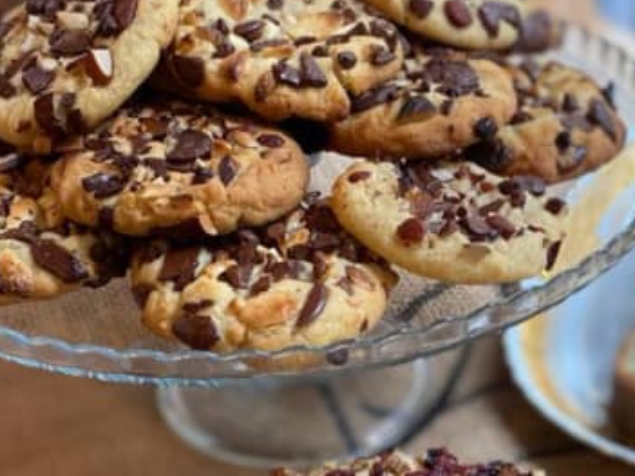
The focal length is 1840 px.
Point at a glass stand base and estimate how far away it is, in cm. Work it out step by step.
Pixel: (310, 411)
Edge pixels: (172, 429), (444, 397)
Apparent size = sqrt((444 - 172)^2 + (429 - 397)^2) = 274 px
Actual size: about 10.9 cm
Depth = focal length * actual size / apparent size = 1840 * 10.9 / 274 = 73.2 cm
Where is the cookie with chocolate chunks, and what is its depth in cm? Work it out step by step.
Pixel: (263, 286)
Edge pixels: (134, 294), (397, 277)
Apparent size = sqrt((397 - 134)^2 + (294 - 277)^2) = 264 px
Actual size: about 8.3 cm
Depth = focal length * actual size / apparent size = 1840 * 8.3 / 264 = 57.8 cm
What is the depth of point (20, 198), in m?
0.613
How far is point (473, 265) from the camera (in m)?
0.590
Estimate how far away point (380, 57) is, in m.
0.611
